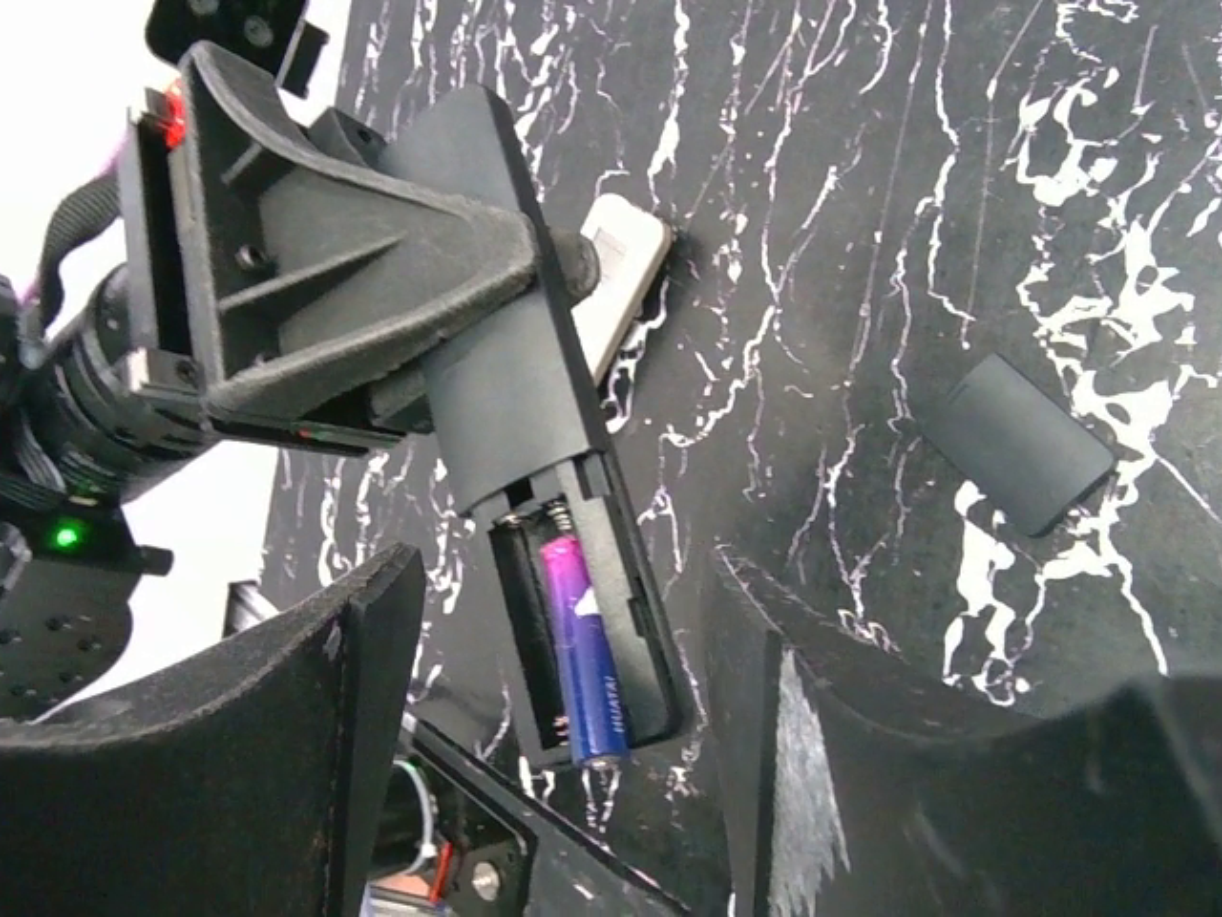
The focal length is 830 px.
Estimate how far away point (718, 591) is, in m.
0.130
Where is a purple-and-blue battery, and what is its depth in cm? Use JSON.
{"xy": [589, 679], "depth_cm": 14.8}
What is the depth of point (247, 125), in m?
0.197
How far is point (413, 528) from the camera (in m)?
0.543
